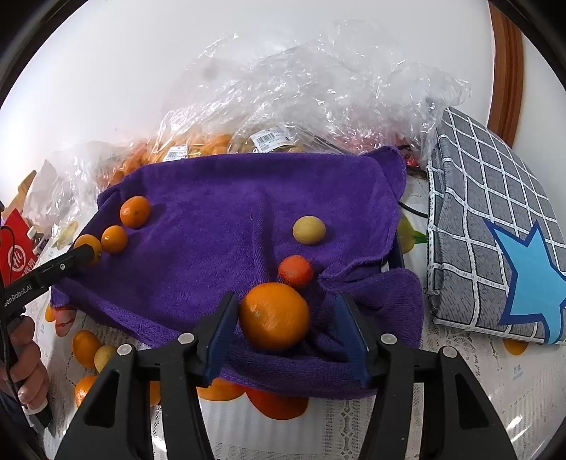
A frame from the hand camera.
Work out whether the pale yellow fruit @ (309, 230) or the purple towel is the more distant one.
the purple towel
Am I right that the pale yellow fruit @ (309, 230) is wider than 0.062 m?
no
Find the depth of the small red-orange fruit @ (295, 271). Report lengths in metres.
0.139 m
